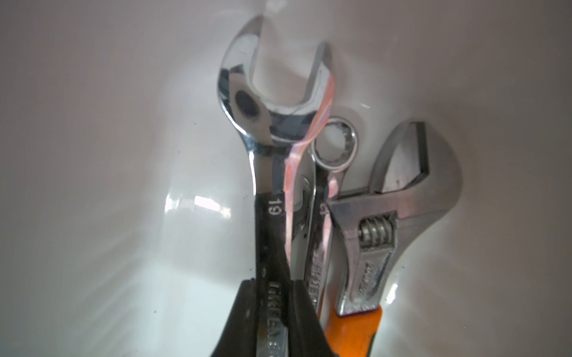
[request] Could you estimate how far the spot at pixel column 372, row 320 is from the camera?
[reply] 100 millimetres
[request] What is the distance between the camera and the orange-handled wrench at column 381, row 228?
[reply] 90 millimetres
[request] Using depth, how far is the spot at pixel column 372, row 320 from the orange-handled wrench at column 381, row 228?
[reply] 47 millimetres
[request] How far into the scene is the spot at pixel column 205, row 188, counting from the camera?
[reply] 101 millimetres
